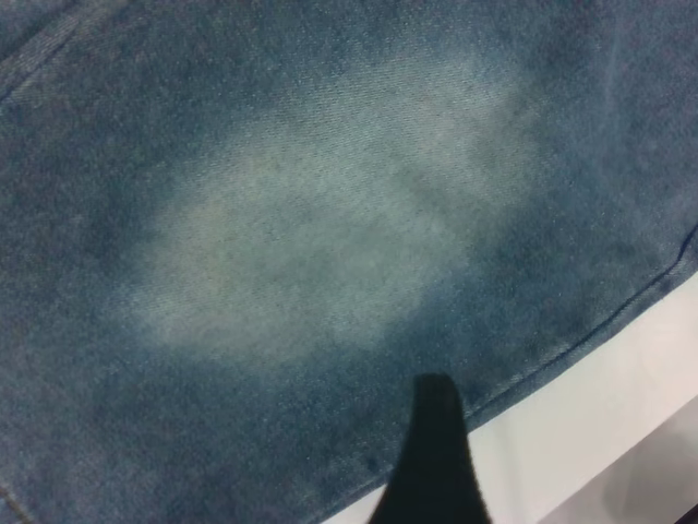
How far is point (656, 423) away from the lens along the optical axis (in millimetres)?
271

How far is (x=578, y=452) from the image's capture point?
10.42 inches

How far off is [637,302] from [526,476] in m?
0.081

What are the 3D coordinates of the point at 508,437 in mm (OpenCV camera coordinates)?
(59, 65, 261)

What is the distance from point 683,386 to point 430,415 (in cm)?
20.6

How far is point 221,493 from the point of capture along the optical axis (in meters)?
0.234

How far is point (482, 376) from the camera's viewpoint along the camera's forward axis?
252 millimetres

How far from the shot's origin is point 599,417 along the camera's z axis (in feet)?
0.874

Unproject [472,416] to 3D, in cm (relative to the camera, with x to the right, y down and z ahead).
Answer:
(4.4, 5.6, 25.5)

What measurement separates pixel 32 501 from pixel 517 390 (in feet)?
0.577

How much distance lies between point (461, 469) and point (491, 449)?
17.6 cm

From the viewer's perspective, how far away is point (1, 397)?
8.78 inches

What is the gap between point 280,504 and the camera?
0.768ft

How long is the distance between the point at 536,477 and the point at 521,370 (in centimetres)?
4.4

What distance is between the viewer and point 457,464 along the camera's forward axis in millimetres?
95

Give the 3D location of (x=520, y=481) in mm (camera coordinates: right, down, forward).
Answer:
(64, 82, 261)

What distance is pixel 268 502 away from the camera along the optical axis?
0.768 ft

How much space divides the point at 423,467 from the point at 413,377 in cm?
15.4
